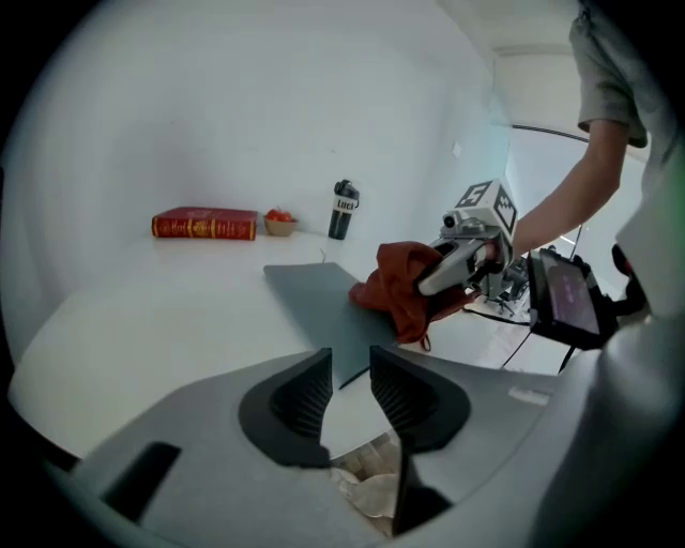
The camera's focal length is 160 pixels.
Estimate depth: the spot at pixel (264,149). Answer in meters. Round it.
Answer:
roughly 0.42 meters
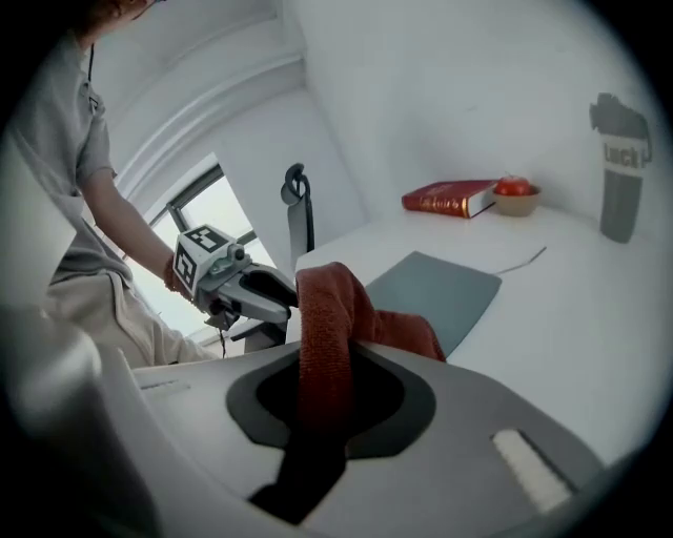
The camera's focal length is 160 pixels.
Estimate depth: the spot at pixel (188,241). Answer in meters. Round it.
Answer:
roughly 0.18 meters
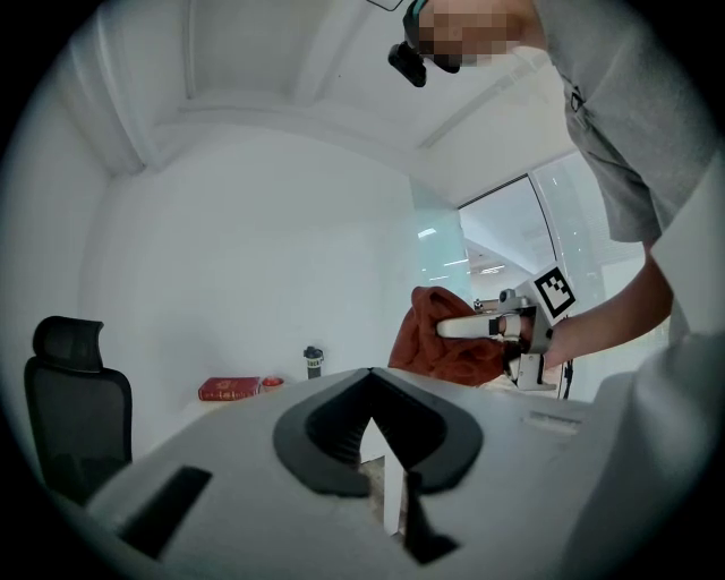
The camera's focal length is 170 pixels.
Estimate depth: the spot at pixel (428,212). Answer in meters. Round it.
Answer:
roughly 1.62 meters
